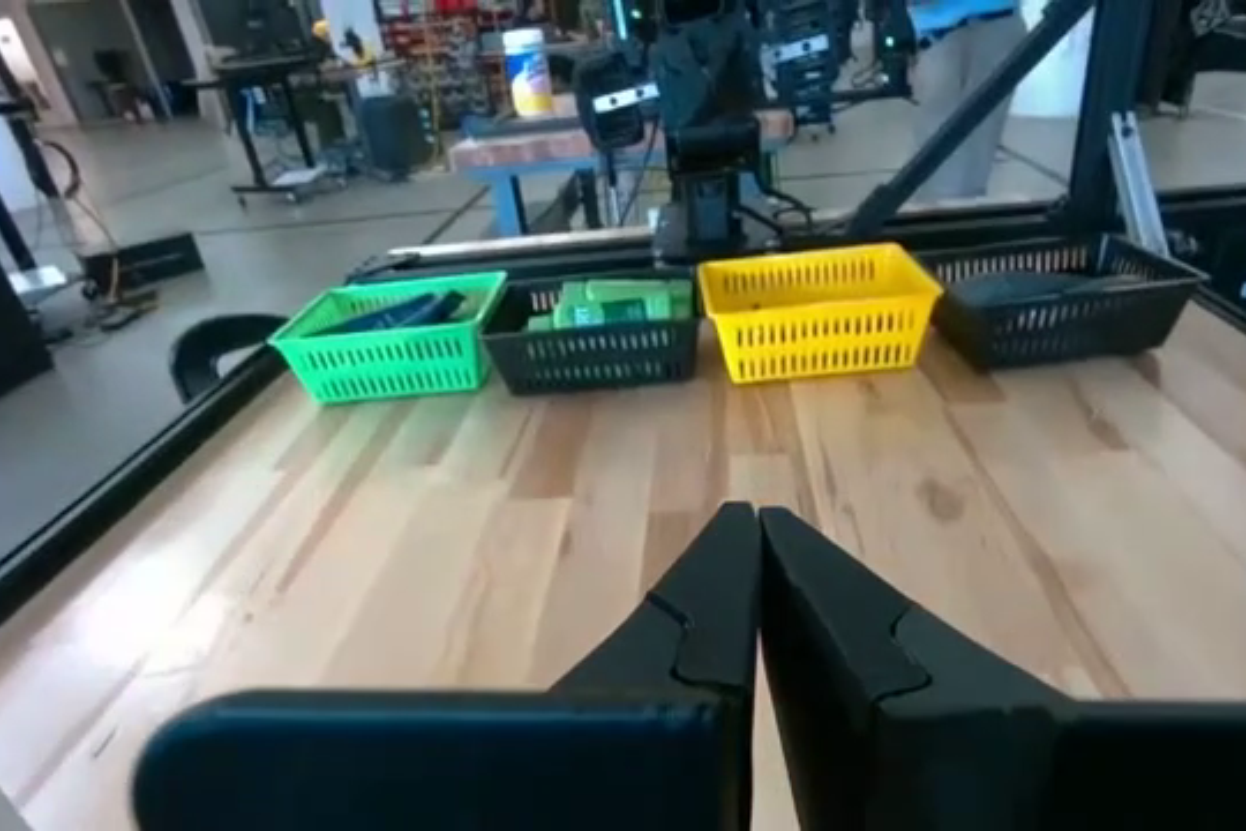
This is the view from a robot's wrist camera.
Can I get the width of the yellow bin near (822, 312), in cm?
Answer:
That'd be about 14.4 cm.
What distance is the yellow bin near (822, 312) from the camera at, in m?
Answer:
That's 0.483 m.
